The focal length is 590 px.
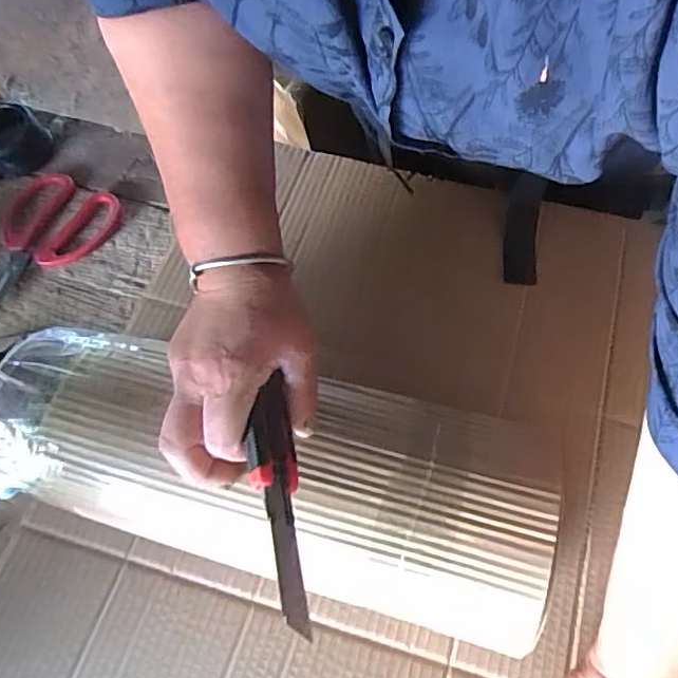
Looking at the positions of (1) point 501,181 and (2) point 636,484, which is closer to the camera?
(2) point 636,484

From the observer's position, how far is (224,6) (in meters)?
0.293

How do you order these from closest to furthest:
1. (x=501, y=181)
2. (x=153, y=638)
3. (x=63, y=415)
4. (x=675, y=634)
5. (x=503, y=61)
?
(x=503, y=61)
(x=675, y=634)
(x=63, y=415)
(x=153, y=638)
(x=501, y=181)

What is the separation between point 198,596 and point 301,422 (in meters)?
0.194

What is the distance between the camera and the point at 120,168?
2.214 ft

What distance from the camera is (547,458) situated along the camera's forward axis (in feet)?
1.637

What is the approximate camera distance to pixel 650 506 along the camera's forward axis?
1.129 feet

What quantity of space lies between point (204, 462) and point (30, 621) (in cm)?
23.4

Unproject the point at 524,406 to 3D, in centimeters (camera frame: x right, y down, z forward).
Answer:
(16.8, 5.8, 52.1)

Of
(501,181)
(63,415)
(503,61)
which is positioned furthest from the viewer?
(501,181)

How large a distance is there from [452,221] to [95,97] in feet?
4.681

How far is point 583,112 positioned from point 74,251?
1.805ft

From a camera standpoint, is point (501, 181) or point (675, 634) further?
point (501, 181)

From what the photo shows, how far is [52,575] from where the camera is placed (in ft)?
1.653

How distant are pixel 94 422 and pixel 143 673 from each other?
0.196m

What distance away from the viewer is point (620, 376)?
51.4cm

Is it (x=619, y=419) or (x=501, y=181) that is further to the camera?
(x=501, y=181)

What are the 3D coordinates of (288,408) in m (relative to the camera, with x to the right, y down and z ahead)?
(-0.029, 0.041, 0.379)

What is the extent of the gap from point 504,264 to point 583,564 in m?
0.274

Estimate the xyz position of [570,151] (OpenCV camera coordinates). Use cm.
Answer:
(10.6, -8.6, 25.4)

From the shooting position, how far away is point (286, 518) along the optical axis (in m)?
0.338

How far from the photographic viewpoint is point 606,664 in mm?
366

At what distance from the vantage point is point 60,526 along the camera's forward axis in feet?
1.704
